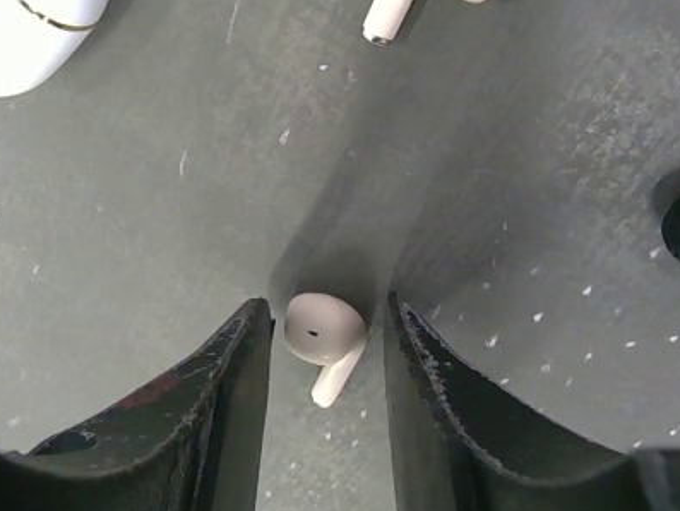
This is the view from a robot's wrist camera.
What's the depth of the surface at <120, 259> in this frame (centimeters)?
roughly 16.1 cm
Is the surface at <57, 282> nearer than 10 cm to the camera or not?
nope
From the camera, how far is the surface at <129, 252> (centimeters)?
roughly 15.9 cm
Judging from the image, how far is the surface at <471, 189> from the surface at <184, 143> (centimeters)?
roughly 6.1 cm
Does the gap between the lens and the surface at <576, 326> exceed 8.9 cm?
yep
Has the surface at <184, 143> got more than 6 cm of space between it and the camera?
yep
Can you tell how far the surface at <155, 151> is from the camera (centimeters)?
roughly 14.4 cm
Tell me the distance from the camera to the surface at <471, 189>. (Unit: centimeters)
roughly 13.4 cm
